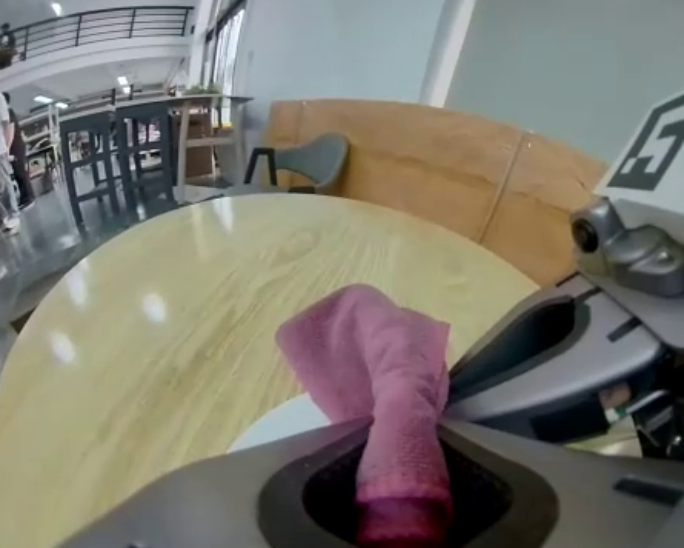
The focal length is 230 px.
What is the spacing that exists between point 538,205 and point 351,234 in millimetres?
681

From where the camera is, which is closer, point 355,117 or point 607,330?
point 607,330

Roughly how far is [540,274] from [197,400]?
892mm

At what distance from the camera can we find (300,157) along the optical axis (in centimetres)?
124.2

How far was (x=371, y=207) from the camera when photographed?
1.398 feet

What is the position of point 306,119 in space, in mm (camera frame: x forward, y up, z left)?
(1266, 897, 236)

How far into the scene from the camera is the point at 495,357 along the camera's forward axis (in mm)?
109

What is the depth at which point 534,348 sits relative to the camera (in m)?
0.10

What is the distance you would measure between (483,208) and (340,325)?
809 millimetres

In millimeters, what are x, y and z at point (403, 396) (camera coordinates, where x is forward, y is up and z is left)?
(84, -50, -24)

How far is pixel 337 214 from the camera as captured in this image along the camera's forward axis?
367 mm

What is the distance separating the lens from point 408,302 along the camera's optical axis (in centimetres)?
20.6

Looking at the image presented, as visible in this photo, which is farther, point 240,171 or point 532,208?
point 240,171

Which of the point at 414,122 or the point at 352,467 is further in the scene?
the point at 414,122

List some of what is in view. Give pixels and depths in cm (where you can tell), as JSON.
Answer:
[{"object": "cloth", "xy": [374, 376]}, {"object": "plate", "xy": [265, 425], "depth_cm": 10.4}]

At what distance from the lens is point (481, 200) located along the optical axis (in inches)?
28.00

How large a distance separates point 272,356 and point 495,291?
0.839 ft

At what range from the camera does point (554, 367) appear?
0.06 m
